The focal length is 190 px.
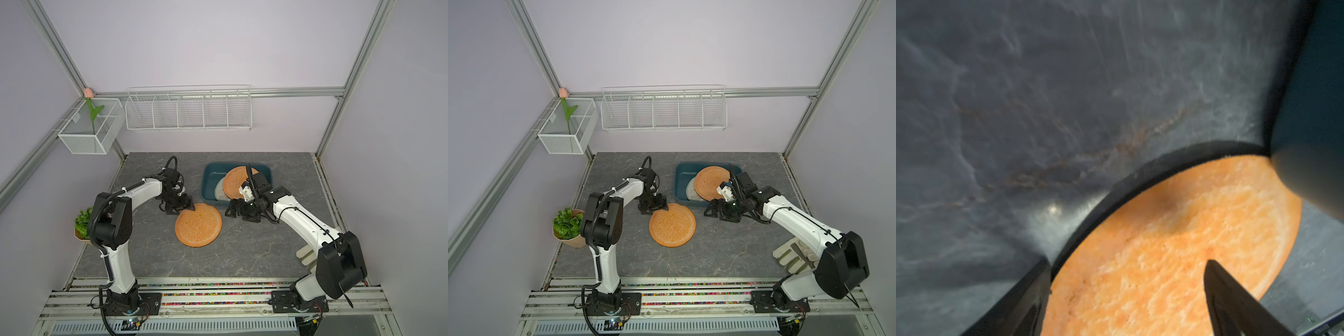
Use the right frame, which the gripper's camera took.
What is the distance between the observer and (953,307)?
88mm

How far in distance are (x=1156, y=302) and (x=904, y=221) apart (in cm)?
13.0

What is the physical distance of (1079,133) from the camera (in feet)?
0.241

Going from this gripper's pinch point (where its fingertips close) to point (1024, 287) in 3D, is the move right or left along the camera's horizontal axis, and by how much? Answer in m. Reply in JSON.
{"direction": "left", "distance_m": 0.039}

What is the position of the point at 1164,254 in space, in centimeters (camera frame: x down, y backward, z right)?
(4.6, -10.7, 2.6)

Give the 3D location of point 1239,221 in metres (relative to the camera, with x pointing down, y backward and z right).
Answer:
(0.031, -0.116, 0.074)

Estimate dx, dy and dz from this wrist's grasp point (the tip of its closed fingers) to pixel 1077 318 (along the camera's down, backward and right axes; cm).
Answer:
(2.9, -1.0, -2.4)

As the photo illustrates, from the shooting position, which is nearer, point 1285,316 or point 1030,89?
point 1030,89

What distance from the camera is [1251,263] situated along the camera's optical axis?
141mm

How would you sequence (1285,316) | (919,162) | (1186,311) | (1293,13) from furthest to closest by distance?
(1285,316)
(1186,311)
(1293,13)
(919,162)

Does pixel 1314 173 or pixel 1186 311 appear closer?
pixel 1314 173

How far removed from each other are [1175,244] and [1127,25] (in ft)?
0.329

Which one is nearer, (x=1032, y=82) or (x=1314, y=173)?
(x=1032, y=82)

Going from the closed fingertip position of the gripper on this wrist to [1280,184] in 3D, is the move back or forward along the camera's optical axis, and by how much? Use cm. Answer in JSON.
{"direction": "forward", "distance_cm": 2.0}

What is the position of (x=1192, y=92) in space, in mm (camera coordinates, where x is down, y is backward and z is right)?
(-31, -81, 31)

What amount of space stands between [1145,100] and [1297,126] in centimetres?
7.4

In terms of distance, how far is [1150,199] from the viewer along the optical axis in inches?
3.62

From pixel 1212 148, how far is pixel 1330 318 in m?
0.554

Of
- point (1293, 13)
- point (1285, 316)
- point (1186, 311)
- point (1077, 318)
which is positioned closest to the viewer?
point (1293, 13)

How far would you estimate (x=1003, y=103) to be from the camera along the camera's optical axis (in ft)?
0.202

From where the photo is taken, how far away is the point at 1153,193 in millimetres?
91

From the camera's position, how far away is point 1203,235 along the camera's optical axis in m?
0.111

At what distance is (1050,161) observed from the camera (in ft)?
0.243

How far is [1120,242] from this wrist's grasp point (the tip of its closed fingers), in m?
0.014

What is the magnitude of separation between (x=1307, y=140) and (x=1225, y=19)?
6.1 cm

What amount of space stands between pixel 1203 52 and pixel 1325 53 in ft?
0.170

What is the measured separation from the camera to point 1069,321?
10.4 centimetres
